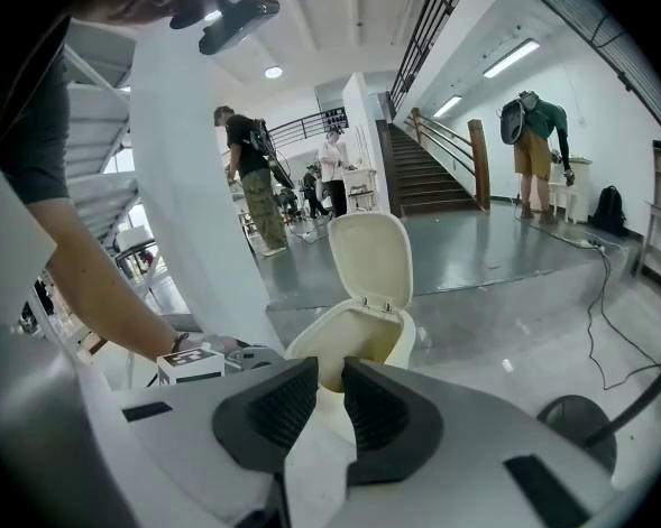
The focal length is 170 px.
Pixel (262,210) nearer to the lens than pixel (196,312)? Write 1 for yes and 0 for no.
0
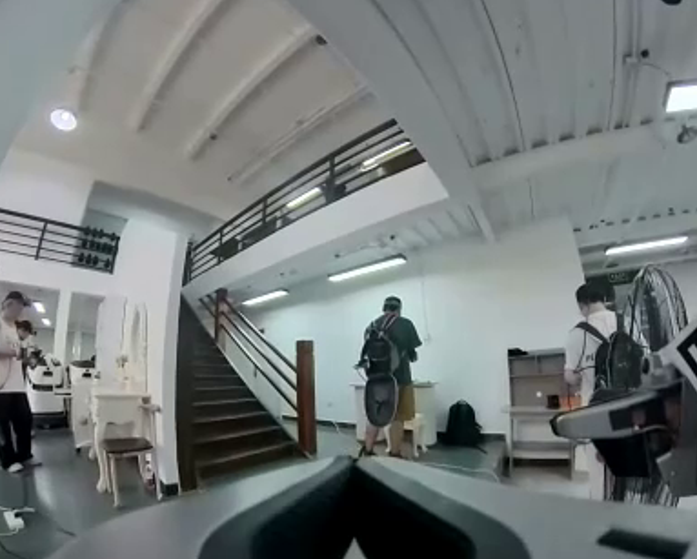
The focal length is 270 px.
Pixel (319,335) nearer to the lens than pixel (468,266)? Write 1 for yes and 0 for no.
0
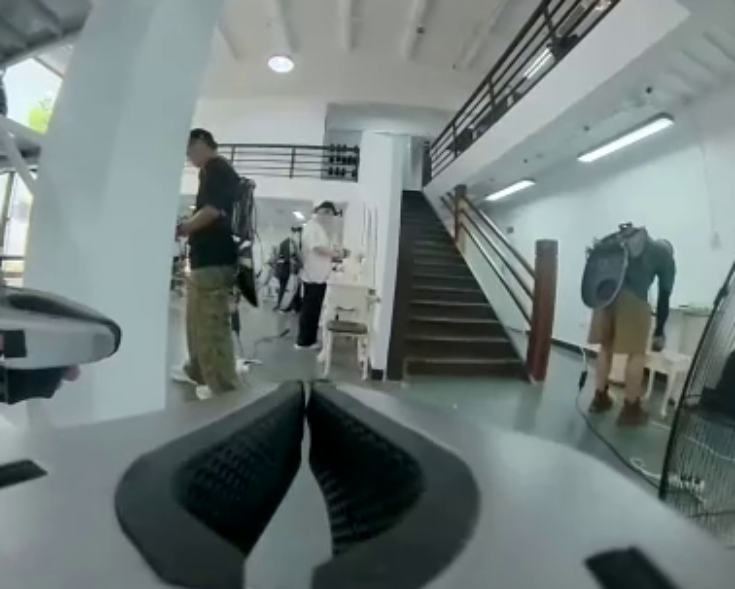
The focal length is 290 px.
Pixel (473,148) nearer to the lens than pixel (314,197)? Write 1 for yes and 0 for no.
1
